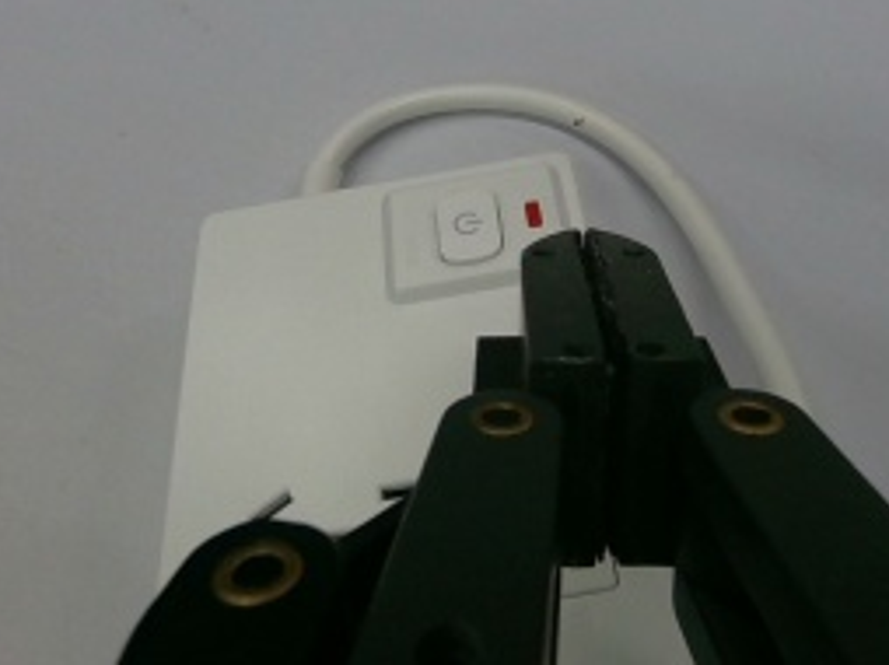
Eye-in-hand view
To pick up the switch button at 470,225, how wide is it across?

12 mm

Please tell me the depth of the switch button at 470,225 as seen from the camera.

158 mm

